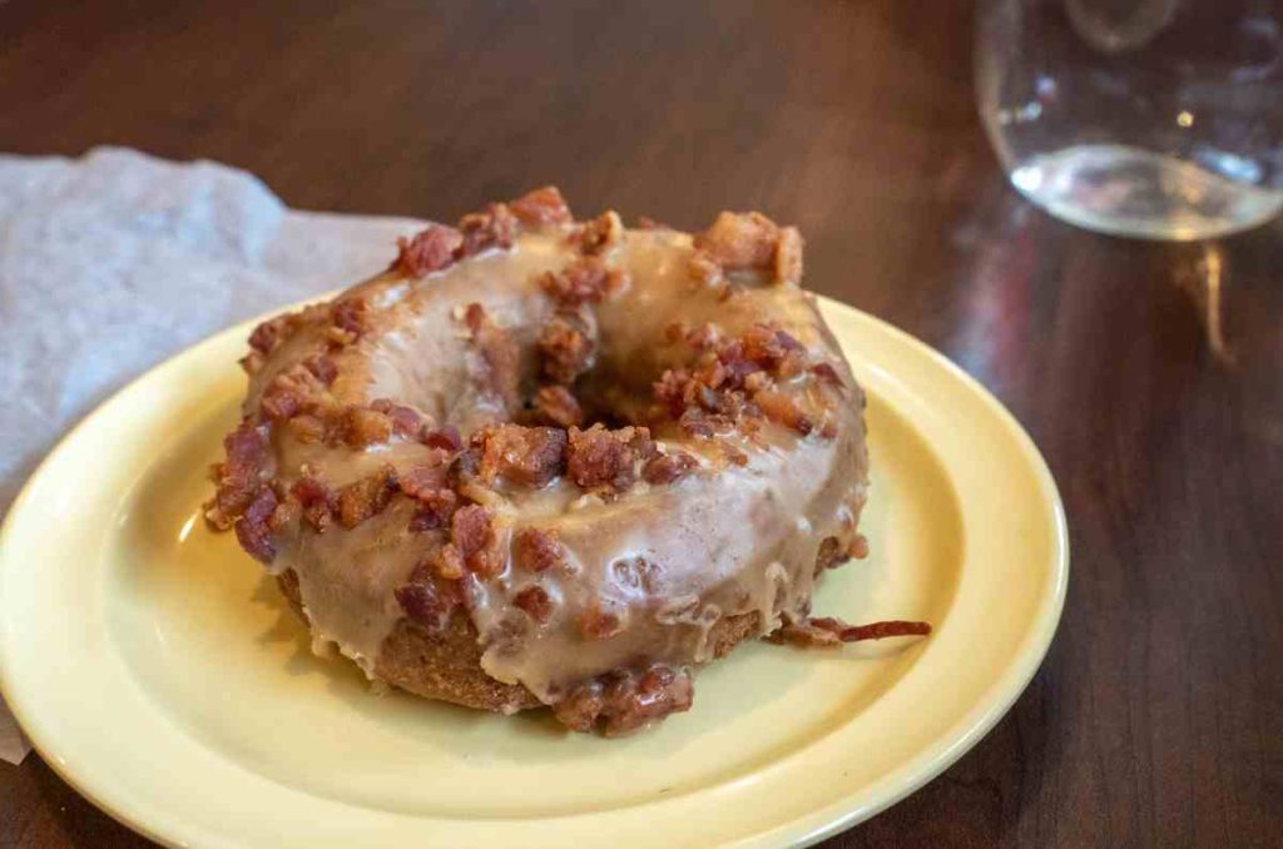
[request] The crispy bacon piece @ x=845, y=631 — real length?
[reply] 2.5cm.
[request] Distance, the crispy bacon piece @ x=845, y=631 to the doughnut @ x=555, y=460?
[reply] 5.3cm.
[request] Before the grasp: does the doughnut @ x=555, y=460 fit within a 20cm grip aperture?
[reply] Yes.
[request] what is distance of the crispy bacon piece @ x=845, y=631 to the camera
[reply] 29.3cm.
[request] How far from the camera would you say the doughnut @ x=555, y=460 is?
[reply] 27.9cm.
